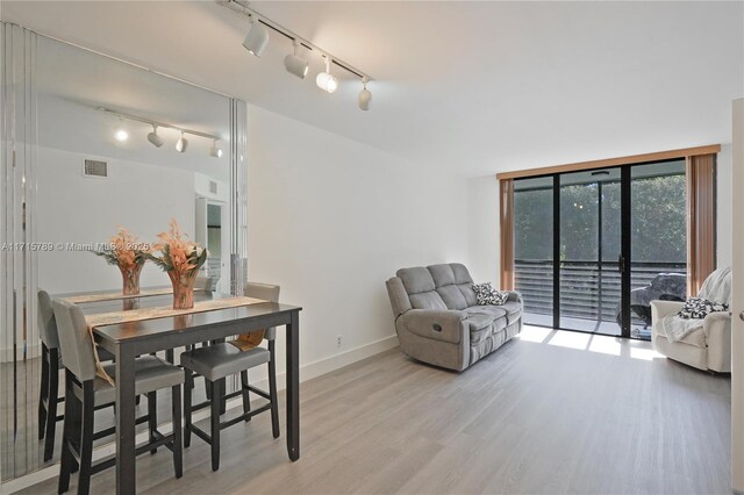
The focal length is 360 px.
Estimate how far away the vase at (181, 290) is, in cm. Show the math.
Endpoints: (179, 271), (186, 309)
True size ≈ 23.3 cm
Size in the image = √((186 − 179)² + (309 − 271)²) = 39 px
Distance from the camera = focal length × true size ÷ size in the image = 360 × 23.3 ÷ 39 = 215.1 cm
